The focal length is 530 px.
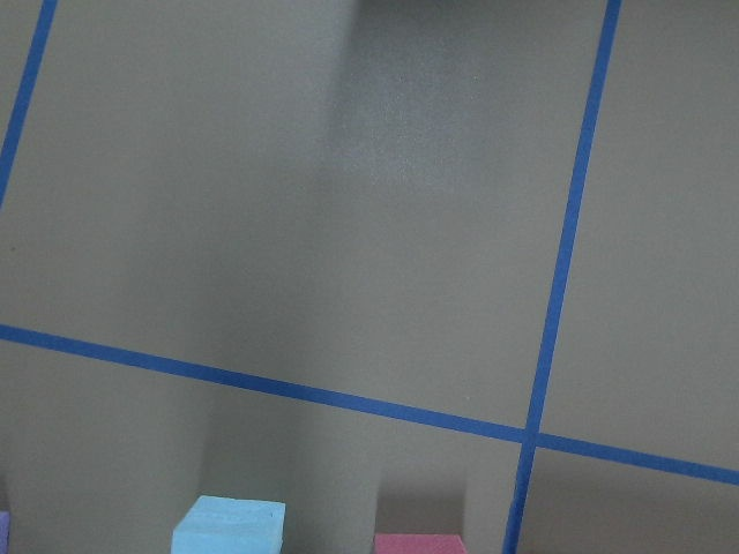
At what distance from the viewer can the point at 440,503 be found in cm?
37.1

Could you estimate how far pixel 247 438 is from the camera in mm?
368

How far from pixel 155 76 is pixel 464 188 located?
0.774 feet

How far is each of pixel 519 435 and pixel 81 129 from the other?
0.378m

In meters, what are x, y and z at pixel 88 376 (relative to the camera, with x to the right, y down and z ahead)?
(-0.193, 0.070, 0.366)

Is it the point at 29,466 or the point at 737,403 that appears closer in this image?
the point at 29,466

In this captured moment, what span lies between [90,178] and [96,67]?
80 mm

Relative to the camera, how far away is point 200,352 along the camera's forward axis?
37.0 cm

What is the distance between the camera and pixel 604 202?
38.9 cm

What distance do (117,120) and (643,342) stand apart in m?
0.409

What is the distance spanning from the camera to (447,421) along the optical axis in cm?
37.5

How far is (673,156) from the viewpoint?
0.394m

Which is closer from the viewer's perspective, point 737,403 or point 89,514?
point 89,514

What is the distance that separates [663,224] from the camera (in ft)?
1.280

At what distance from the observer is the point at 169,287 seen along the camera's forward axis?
37.2 centimetres

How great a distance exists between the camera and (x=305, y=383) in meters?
0.372

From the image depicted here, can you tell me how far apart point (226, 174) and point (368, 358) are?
0.540 ft

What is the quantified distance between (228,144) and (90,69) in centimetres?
11.2

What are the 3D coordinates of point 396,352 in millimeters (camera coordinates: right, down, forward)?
(19, 55, 376)

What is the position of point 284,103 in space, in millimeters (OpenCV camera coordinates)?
(-61, -124, 383)
